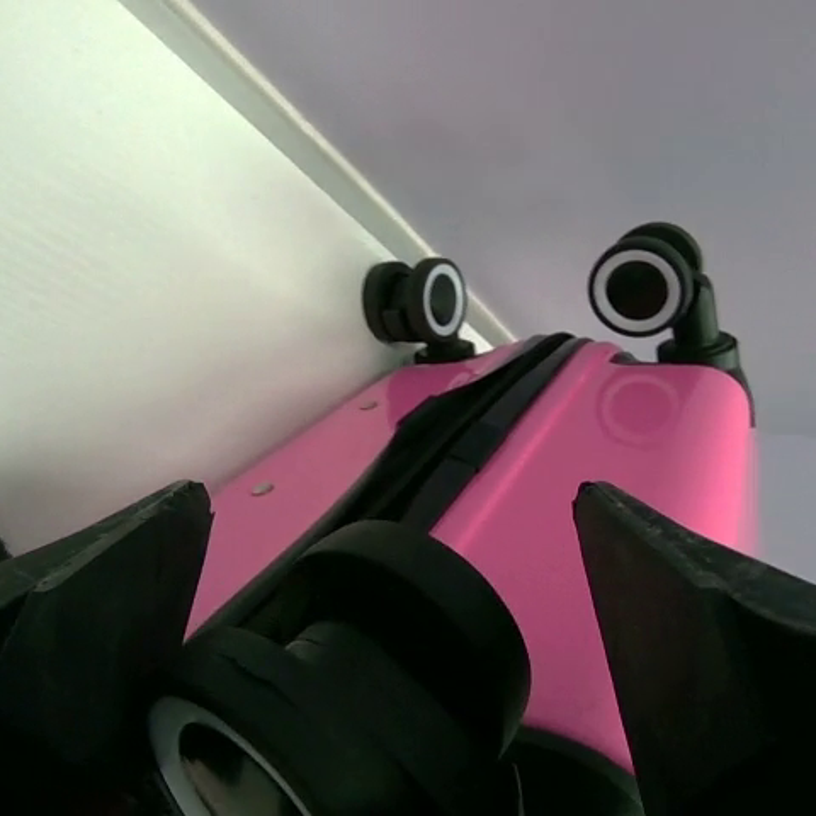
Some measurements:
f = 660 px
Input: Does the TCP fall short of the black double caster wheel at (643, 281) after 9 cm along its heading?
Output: yes
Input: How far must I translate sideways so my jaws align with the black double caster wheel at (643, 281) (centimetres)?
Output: From here, 13.6 cm right.
